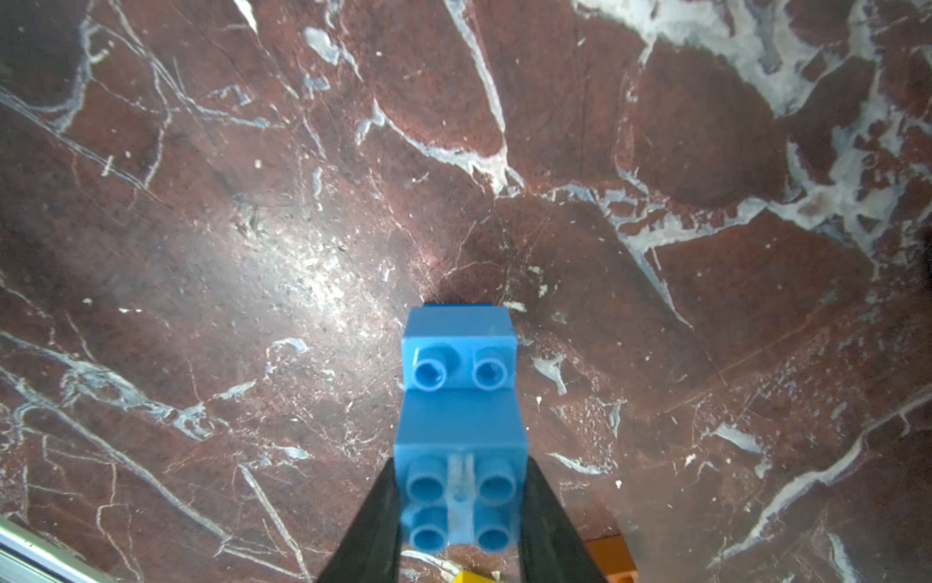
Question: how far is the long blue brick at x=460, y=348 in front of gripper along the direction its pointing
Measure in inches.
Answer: ~0.4 inches

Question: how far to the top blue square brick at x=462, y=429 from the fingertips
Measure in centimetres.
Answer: ~2.4 centimetres

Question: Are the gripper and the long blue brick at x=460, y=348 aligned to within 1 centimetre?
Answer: No

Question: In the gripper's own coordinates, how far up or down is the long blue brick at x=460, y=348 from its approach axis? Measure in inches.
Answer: Up: 1.3 inches

